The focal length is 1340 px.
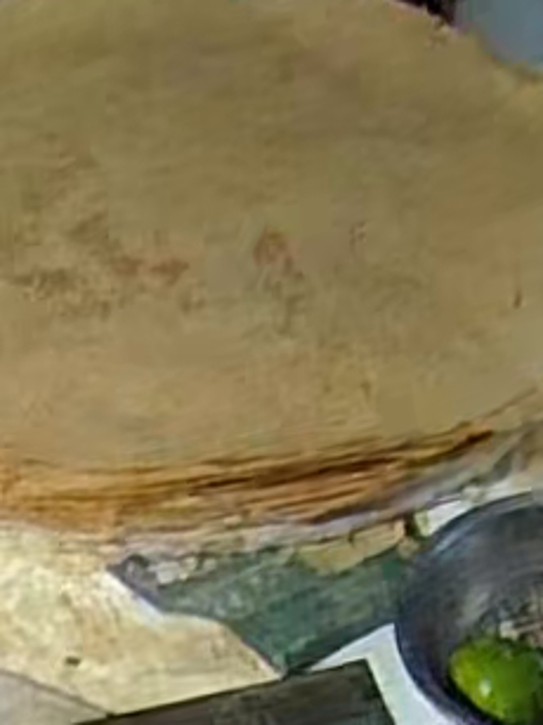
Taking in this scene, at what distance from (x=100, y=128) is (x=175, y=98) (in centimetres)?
7.5

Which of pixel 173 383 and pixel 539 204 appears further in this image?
pixel 539 204

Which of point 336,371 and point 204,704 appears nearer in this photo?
point 204,704

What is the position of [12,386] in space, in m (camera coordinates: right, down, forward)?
(-0.166, 0.015, 0.847)

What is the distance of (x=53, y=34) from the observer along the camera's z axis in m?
1.125

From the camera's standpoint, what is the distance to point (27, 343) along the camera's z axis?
880 mm

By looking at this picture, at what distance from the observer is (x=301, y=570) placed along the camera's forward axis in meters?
0.798

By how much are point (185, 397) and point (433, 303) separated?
0.606 feet

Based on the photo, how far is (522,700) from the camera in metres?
0.684

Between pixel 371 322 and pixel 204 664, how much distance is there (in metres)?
0.269

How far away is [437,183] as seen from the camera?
1020 millimetres

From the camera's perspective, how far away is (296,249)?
3.159ft

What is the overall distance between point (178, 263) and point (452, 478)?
25.0cm

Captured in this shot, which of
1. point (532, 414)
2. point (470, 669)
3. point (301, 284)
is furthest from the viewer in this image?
point (301, 284)

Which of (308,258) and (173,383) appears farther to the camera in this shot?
(308,258)

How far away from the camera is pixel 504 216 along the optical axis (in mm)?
975

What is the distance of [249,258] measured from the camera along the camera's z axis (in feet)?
3.161

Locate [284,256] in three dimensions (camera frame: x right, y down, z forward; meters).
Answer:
(0.008, -0.075, 0.959)

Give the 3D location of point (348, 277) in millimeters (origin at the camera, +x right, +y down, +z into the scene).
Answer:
(52, -58, 938)

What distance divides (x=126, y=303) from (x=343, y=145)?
24.9cm

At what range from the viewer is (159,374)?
86.2 centimetres

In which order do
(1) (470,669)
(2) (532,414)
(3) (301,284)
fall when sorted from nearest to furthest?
(1) (470,669) < (2) (532,414) < (3) (301,284)

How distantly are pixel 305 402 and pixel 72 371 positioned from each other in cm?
15.2
